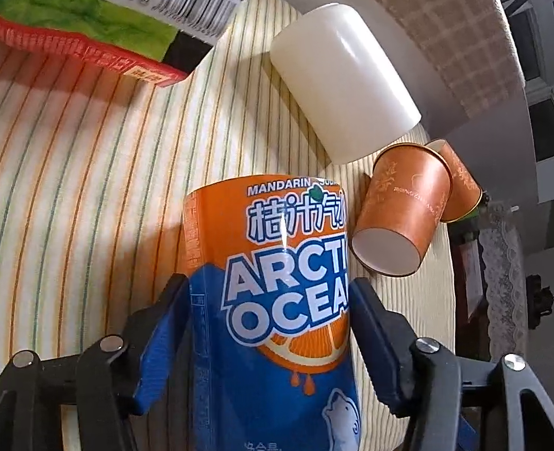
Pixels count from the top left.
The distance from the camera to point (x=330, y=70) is 0.168m.
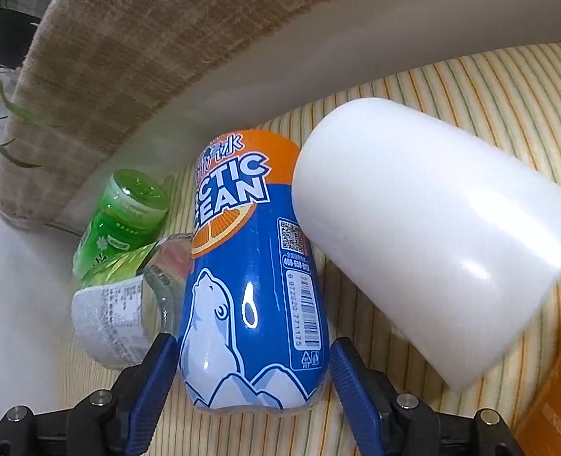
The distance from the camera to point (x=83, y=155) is 0.281m.
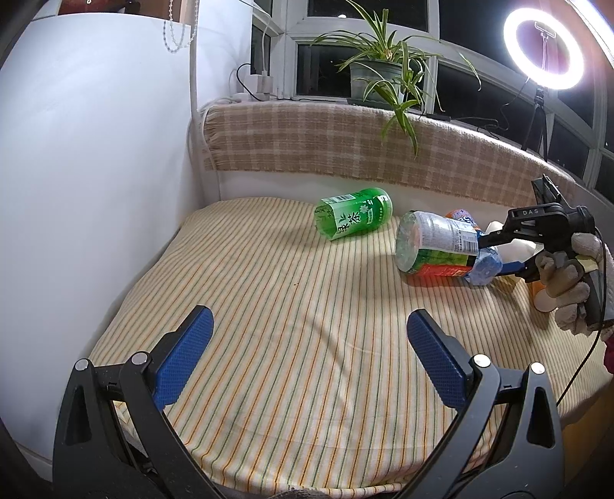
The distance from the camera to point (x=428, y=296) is 0.267m.
